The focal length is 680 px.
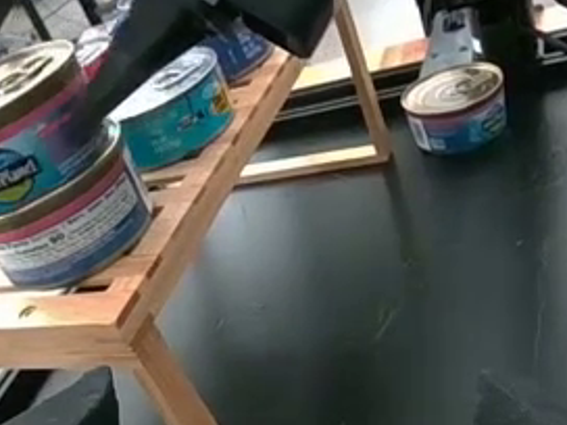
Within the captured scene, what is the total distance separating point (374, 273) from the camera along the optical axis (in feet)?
1.635

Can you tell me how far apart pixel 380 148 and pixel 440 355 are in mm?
252

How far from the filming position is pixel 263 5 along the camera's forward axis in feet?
0.773

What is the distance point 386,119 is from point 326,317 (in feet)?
0.904

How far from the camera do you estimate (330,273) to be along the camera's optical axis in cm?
51.6

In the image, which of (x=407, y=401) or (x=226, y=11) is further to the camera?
(x=407, y=401)

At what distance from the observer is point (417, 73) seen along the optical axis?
72.2 centimetres

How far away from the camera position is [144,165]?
0.365 m

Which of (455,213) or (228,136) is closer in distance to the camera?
(228,136)

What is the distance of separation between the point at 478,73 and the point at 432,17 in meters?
0.203

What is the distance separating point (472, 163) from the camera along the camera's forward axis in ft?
1.875

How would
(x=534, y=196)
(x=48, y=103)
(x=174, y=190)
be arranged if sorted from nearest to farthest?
(x=48, y=103) → (x=174, y=190) → (x=534, y=196)

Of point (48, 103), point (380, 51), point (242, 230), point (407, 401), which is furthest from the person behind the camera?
point (380, 51)

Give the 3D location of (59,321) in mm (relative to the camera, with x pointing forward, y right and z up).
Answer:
(275, -94, -46)

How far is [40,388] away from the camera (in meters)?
0.534

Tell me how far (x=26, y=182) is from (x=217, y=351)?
0.250 metres

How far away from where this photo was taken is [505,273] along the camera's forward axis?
45.1 centimetres

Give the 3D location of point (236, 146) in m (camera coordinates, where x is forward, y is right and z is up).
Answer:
(0.369, -0.026, 0.035)

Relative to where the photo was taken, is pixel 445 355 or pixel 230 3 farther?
pixel 445 355

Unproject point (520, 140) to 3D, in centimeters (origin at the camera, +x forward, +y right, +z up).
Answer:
(57.5, 19.3, 5.7)

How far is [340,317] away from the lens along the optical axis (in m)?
0.472

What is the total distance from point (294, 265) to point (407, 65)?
309 millimetres

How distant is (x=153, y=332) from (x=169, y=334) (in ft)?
0.814
